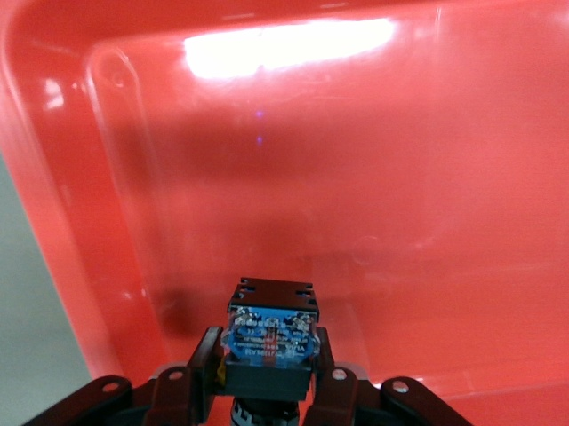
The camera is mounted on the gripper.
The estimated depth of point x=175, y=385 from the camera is 11.0 cm.
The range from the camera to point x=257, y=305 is 12.7 cm.
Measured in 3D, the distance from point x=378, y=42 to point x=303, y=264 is 10.7 cm.
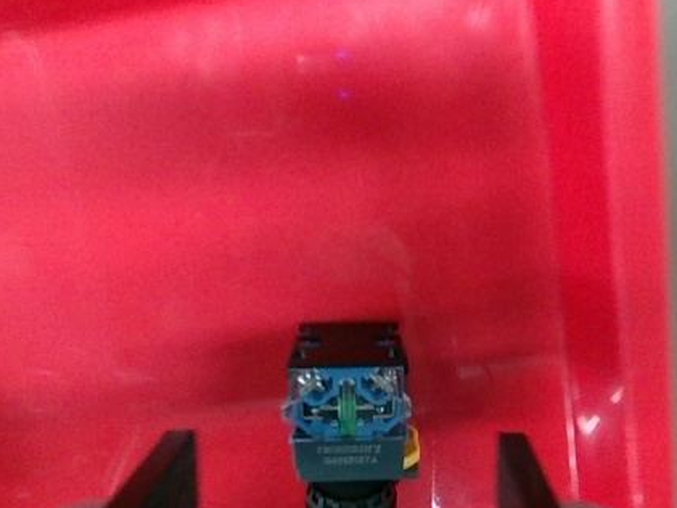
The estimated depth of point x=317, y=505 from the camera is 19.2 cm.
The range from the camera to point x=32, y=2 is 16.2 cm.
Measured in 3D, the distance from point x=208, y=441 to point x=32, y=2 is 14.6 cm.
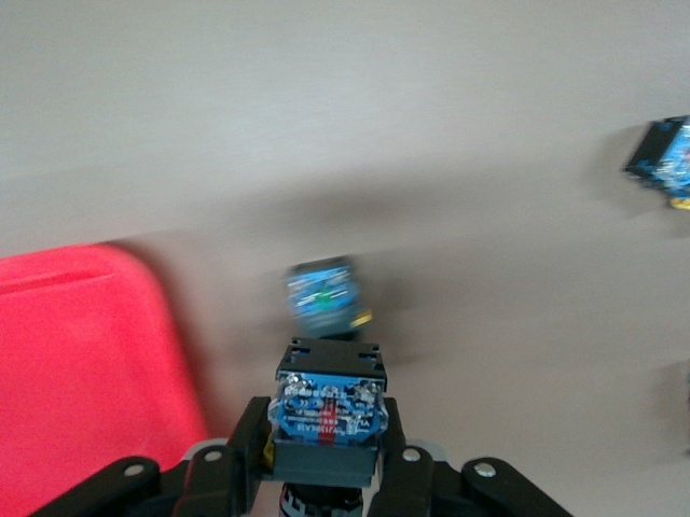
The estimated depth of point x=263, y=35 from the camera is 22.4 cm.
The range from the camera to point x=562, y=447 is 29.3 cm.
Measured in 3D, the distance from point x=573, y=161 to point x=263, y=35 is 19.0 cm.
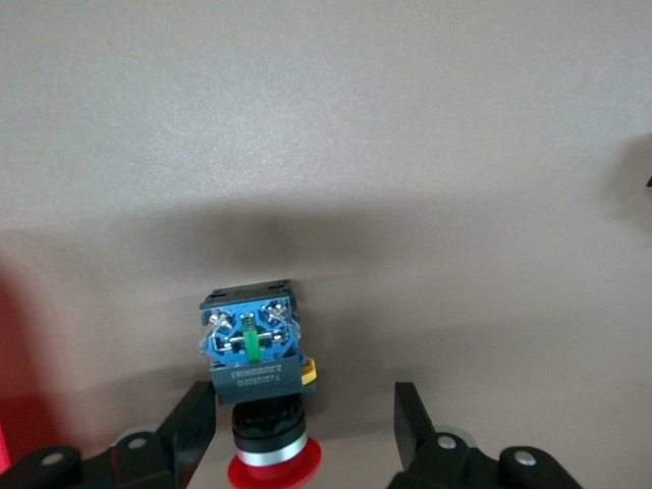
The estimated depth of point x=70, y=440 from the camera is 16.7 cm.
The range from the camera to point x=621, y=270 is 19.1 cm.
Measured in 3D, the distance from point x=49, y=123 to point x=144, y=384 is 11.1 cm.
